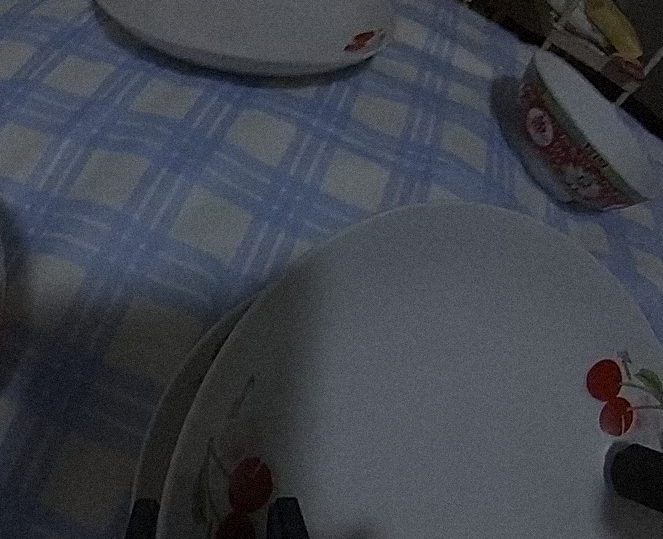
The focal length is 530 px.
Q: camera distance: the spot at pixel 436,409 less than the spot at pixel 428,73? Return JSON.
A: {"value": true}
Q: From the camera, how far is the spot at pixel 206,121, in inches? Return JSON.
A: {"value_in": 9.8}
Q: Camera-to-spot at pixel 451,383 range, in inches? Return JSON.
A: {"value_in": 6.3}
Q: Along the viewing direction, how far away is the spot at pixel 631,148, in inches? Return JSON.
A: {"value_in": 13.1}
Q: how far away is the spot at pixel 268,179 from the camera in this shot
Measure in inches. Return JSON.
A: {"value_in": 9.6}
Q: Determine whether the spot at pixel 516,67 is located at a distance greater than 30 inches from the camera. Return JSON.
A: {"value": false}
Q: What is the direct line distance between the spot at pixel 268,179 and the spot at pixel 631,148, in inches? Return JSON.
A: {"value_in": 10.4}
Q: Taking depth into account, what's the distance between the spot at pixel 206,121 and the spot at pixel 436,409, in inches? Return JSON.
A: {"value_in": 6.8}
